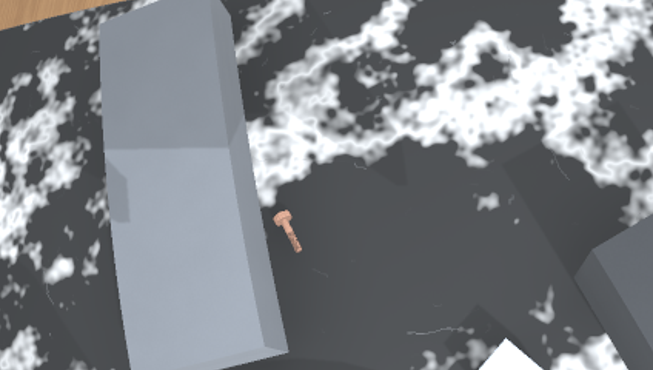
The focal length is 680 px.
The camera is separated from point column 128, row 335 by 25.2 centimeters.
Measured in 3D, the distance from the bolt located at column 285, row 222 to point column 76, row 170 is 11.6 centimeters.
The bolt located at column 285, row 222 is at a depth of 27.7 centimeters.
